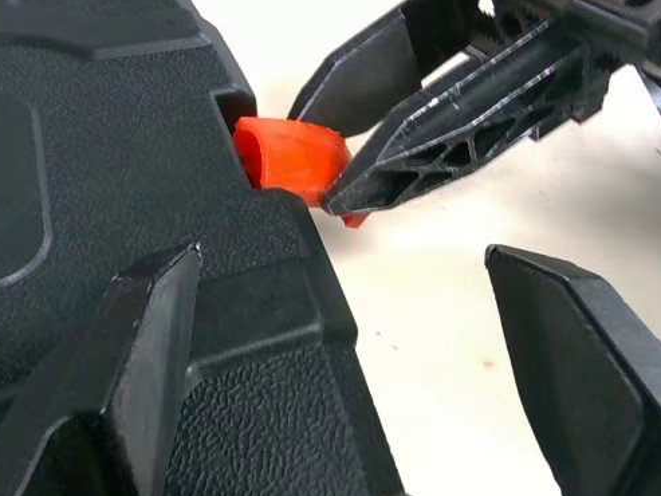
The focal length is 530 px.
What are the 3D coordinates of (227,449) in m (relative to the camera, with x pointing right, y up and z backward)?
(-0.018, -0.036, -0.094)

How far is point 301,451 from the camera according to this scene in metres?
0.097

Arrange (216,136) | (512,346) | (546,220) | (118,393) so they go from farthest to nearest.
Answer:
(546,220), (216,136), (512,346), (118,393)

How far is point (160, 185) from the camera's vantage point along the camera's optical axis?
4.67 inches

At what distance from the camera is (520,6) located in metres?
0.136

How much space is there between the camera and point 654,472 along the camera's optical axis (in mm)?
64

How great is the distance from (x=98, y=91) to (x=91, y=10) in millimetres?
36

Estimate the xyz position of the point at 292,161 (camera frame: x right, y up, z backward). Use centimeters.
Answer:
(-1.0, 2.2, -13.5)

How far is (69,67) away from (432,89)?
0.309 feet

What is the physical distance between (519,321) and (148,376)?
0.196ft

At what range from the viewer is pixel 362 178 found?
5.14 inches

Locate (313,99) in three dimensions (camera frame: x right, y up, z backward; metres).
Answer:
(-0.005, 0.043, -0.153)

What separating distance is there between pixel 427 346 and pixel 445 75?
0.244 feet

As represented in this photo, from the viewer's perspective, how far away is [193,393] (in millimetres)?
98

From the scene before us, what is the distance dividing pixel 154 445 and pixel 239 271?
0.045 metres

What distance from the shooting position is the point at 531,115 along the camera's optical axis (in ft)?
0.430

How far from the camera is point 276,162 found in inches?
5.22

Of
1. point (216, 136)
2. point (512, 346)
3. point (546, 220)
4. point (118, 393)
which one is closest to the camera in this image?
point (118, 393)

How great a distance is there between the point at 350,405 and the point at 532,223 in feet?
0.414

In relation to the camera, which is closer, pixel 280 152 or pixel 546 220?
pixel 280 152

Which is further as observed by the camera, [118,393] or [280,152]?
[280,152]

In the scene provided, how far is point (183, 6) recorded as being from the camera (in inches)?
6.25

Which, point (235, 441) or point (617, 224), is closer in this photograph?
point (235, 441)
